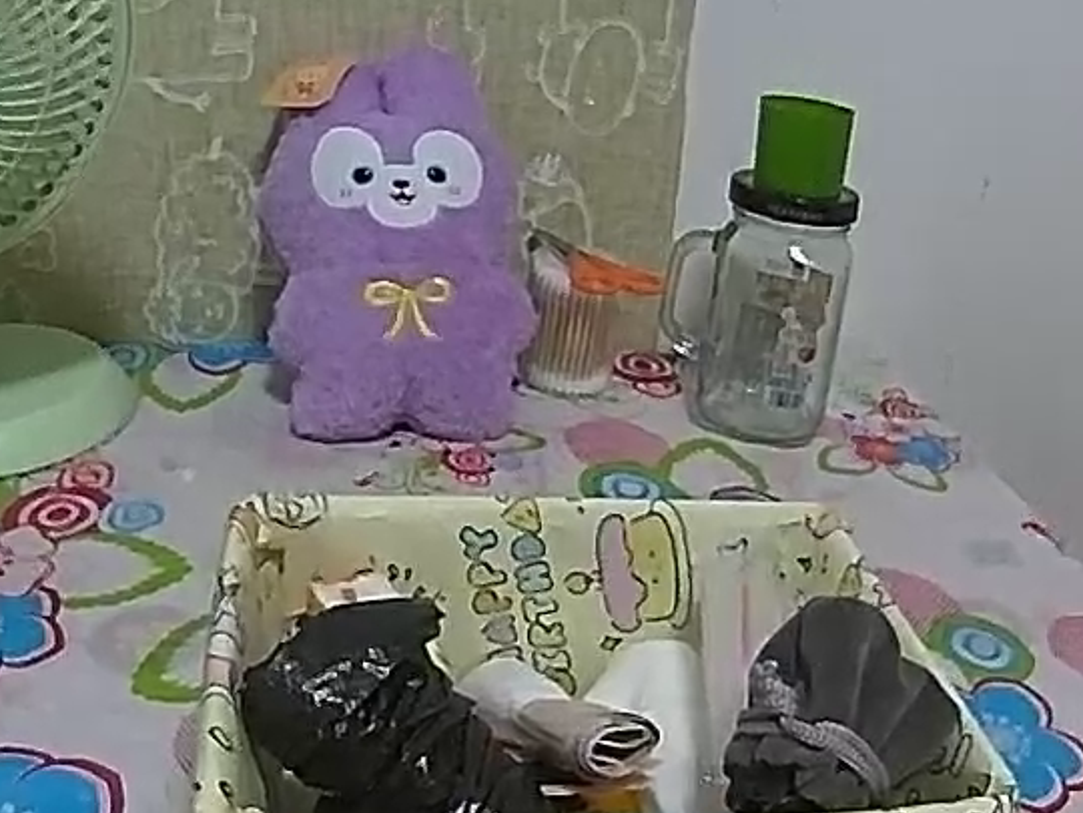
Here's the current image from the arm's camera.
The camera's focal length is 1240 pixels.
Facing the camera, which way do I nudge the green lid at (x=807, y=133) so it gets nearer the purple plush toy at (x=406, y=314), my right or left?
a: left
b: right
b
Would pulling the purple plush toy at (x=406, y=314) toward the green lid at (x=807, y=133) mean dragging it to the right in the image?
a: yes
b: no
a
